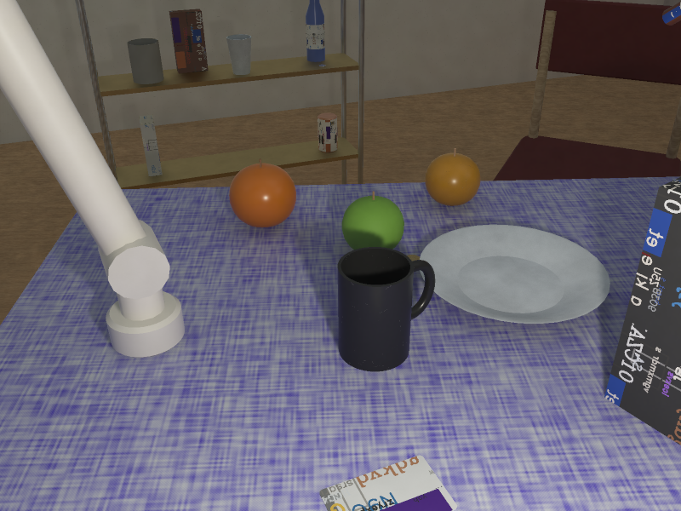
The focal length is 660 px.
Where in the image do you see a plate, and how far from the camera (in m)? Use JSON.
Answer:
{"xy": [516, 273], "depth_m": 0.729}

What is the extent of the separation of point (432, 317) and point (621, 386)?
19.1 cm

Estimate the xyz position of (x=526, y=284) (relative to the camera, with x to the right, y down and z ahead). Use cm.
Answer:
(19.9, 3.1, 71.0)

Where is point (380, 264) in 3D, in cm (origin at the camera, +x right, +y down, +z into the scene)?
(3.7, 0.8, 61.3)

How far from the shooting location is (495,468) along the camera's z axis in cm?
50.1

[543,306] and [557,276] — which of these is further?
[557,276]

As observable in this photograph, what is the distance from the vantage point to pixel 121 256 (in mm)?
560

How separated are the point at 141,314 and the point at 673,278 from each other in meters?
0.442

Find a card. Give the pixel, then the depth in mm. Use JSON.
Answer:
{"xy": [392, 490], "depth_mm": 484}

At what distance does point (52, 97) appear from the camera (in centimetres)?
49.0

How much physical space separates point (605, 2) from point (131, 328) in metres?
1.616

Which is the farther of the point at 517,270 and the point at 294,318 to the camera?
the point at 517,270

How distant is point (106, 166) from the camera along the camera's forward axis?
21.33 inches

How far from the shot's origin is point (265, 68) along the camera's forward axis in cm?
208.6

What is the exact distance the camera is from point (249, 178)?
31.16 inches

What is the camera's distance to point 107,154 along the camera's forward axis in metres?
1.973

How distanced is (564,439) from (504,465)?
5.9 cm

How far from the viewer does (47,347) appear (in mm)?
632

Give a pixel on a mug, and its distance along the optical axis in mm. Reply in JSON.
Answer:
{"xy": [378, 307], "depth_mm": 561}

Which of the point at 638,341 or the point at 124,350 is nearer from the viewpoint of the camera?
the point at 638,341
